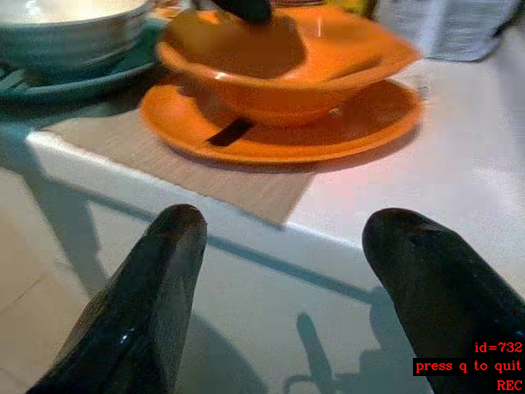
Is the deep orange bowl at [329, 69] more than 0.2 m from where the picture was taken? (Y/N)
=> Y
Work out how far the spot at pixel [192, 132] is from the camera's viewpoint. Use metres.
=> About 0.250 m
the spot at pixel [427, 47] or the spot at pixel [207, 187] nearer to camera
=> The spot at pixel [207, 187]
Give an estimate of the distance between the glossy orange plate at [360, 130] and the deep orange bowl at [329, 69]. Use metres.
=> About 0.078 m
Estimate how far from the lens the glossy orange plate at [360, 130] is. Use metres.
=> About 0.245 m
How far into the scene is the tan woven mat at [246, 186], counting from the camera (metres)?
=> About 0.214 m
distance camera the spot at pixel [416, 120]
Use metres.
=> About 0.242 m
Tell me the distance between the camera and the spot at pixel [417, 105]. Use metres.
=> About 0.255 m
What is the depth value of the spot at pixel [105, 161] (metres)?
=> About 0.236 m
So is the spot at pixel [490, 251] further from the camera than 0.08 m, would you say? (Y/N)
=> Y
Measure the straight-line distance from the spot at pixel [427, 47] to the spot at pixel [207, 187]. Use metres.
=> About 0.330 m
